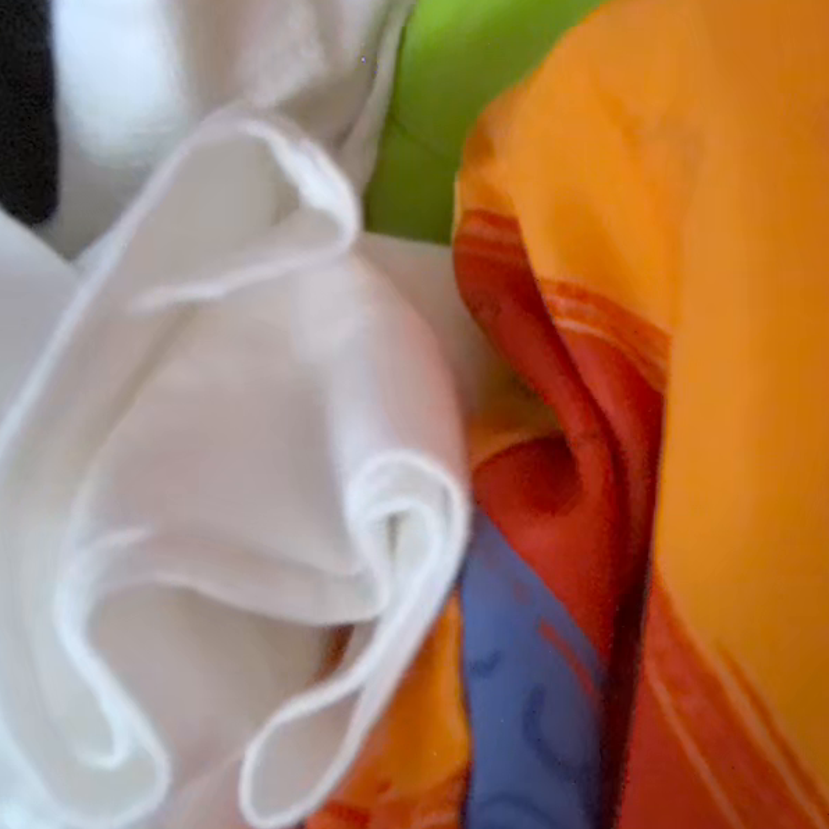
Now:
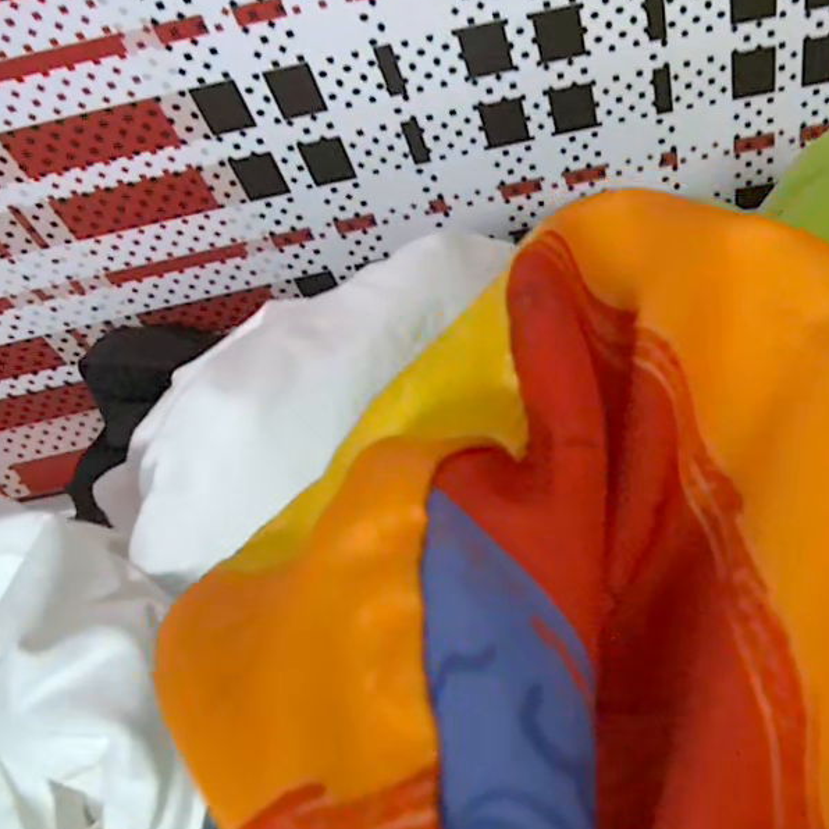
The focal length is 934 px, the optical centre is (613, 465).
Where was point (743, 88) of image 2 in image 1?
out of view
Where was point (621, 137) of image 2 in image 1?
out of view
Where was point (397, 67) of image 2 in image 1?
out of view
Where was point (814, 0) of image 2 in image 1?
out of view
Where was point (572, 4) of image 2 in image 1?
out of view
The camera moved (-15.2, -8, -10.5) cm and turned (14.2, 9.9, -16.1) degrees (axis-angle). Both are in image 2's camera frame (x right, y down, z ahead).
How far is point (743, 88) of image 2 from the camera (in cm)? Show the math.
Match in image 1: out of view, so can't triangulate
Depth: about 40.7 cm
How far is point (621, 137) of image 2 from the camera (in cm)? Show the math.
Match in image 1: out of view, so can't triangulate
Depth: about 41.8 cm
